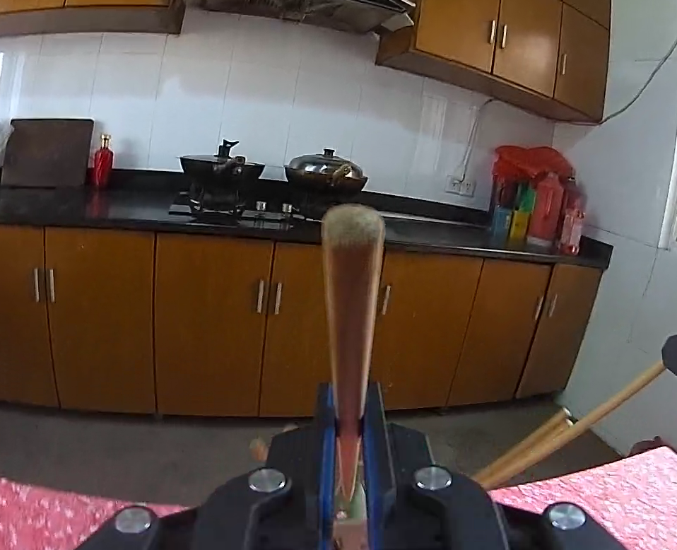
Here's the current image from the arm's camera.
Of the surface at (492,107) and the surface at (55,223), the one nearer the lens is the surface at (55,223).
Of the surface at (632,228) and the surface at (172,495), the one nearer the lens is the surface at (172,495).
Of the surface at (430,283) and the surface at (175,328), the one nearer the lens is the surface at (175,328).
